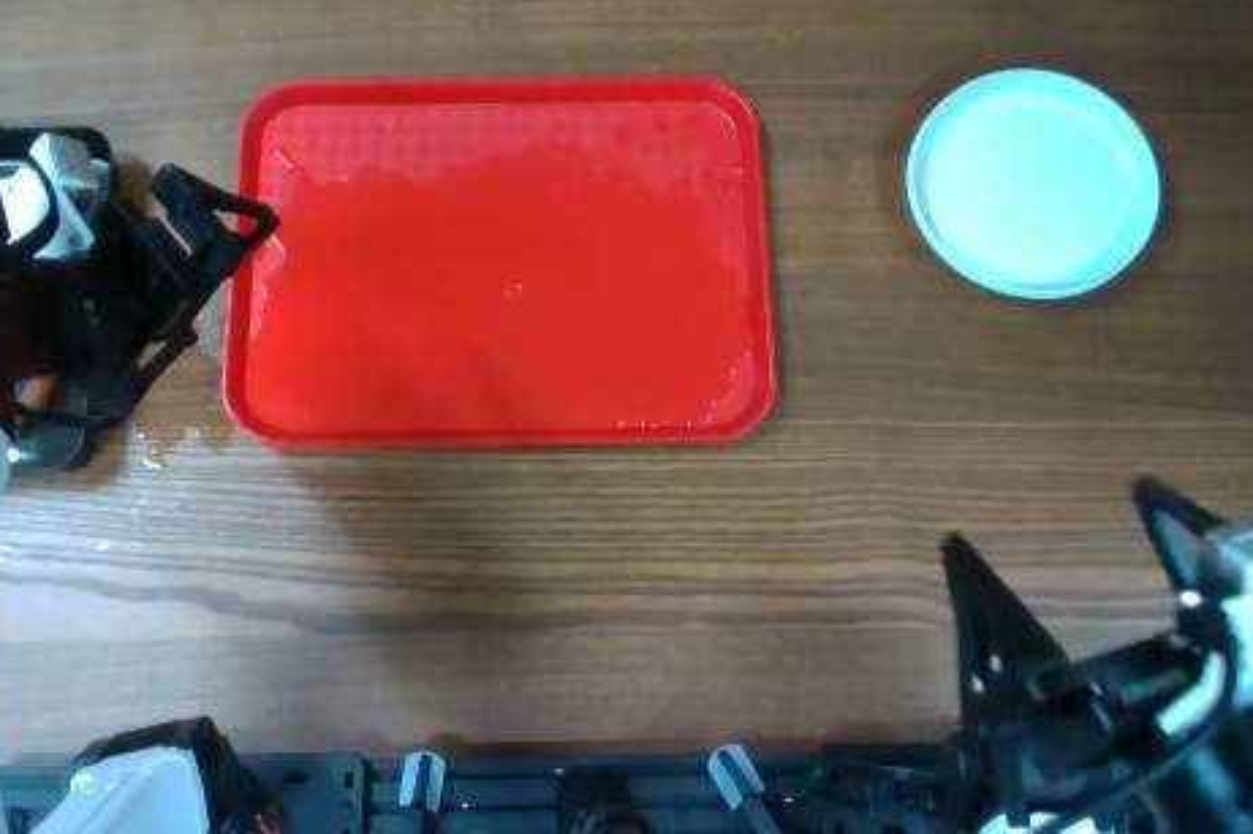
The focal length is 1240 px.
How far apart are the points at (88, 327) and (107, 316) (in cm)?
1.3
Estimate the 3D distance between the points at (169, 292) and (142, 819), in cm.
26.0
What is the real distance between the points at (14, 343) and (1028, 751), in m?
0.57
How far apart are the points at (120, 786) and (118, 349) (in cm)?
22.0
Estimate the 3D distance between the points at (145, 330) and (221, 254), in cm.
5.8
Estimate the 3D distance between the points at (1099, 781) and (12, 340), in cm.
60.4
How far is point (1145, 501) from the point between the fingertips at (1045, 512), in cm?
4.9
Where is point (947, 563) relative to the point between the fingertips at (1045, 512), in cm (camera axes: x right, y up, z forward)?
-4.7, -2.0, -1.3
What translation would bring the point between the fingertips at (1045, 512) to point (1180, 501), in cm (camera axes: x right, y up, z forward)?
5.3, 0.6, -1.2
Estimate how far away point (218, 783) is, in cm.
69.8
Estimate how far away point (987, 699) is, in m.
0.49
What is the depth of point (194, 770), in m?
0.68
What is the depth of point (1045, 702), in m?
0.47
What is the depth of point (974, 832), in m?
0.71
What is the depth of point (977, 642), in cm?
51.5
